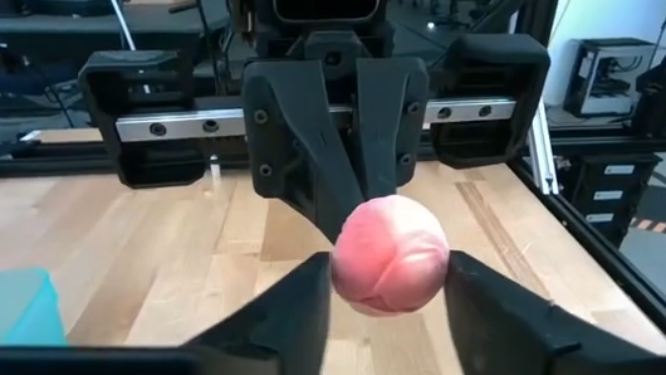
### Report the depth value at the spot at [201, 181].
Maybe 0.545 m.

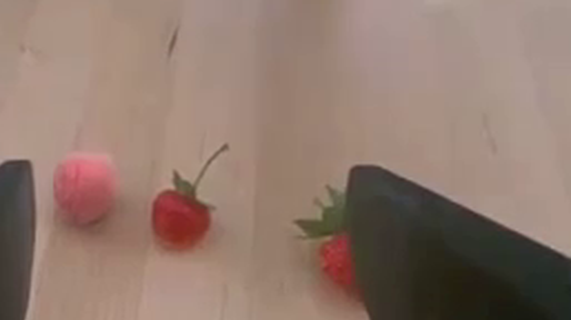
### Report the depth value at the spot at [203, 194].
Maybe 0.352 m.

